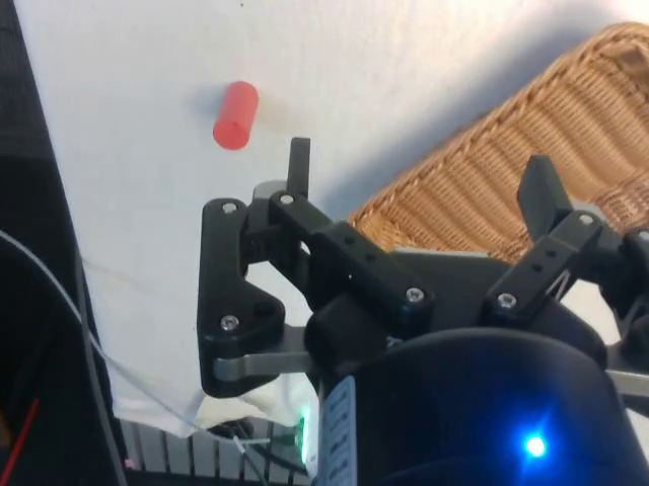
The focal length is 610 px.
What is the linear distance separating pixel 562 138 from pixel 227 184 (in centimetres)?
31.1

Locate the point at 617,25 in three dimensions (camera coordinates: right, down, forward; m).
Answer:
(0.200, -0.157, 0.428)

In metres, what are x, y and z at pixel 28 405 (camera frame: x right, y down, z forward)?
(-0.514, 0.263, 1.075)

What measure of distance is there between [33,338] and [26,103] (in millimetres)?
573

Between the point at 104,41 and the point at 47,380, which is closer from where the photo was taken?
the point at 104,41

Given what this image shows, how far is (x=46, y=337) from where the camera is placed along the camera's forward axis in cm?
114.9

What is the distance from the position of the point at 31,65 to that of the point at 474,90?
0.375 metres

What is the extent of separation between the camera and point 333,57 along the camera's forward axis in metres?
0.508

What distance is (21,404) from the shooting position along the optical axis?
1.074 metres

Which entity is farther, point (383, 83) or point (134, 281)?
point (134, 281)

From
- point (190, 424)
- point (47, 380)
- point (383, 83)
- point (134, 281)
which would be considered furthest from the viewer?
point (47, 380)

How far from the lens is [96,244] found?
2.195ft

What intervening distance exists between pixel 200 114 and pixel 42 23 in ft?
0.463

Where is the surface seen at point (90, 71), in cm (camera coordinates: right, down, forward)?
(-20.0, -15.5, 52.7)

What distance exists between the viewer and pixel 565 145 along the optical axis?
54.8 centimetres

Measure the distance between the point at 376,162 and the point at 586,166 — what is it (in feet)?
0.620

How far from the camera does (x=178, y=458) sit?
0.980m

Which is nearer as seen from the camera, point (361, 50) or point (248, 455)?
point (361, 50)

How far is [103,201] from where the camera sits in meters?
0.628

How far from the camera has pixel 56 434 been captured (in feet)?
3.432

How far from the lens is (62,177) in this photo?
2.000ft

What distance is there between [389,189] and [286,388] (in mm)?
397

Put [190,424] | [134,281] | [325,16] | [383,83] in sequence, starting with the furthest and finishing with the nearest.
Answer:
[190,424] > [134,281] > [383,83] > [325,16]
